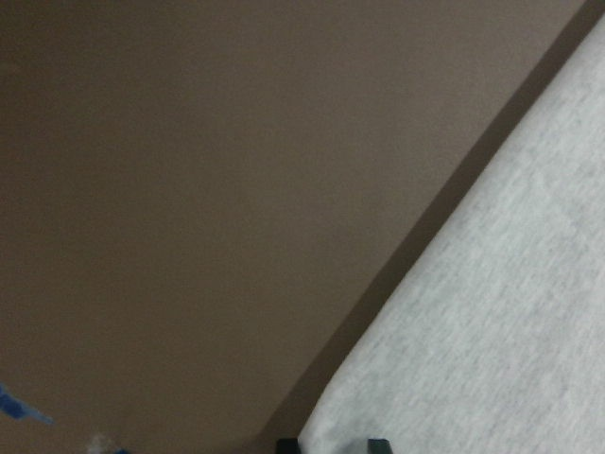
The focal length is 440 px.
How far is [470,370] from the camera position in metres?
0.170

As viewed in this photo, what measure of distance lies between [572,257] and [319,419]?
12.1 cm

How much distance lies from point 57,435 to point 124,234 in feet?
0.218

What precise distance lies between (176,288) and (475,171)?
11.8cm

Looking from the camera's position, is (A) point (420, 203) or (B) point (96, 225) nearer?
(B) point (96, 225)

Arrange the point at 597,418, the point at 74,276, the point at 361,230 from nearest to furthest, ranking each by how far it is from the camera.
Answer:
1. the point at 74,276
2. the point at 361,230
3. the point at 597,418

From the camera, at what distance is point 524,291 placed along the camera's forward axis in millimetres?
175

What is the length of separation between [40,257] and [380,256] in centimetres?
11.2

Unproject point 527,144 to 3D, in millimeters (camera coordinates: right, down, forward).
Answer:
(88, -33, 172)

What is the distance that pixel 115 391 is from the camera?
14.1 centimetres

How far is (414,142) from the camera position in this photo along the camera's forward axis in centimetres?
16.2

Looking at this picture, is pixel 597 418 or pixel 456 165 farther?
pixel 597 418

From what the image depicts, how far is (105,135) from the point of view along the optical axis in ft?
0.451

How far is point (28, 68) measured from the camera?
0.132 metres

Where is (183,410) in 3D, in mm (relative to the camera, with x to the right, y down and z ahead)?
(-40, 60, 146)

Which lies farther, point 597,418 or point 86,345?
point 597,418

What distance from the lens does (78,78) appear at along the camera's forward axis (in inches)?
5.31

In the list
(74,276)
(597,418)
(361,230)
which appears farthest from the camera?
(597,418)

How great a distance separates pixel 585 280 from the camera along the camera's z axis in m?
0.182

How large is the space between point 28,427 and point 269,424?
0.076m

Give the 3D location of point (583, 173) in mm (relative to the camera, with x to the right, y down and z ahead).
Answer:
(115, -23, 180)

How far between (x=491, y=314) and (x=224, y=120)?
0.407ft

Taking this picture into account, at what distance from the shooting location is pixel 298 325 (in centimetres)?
15.4
